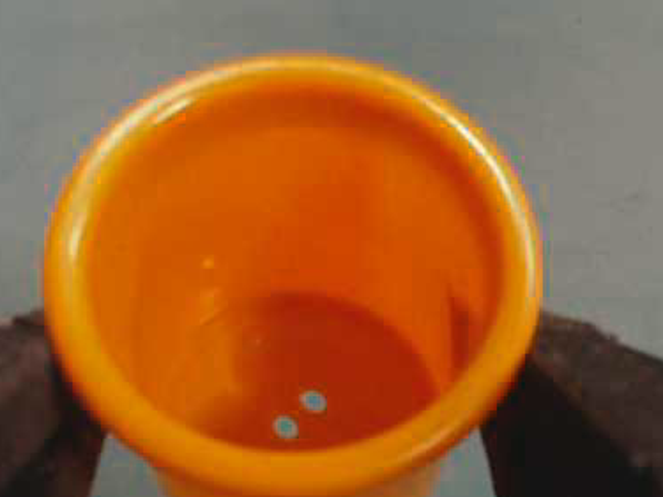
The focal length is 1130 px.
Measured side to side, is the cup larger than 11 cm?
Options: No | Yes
No
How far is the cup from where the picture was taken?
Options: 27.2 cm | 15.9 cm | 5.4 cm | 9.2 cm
15.9 cm
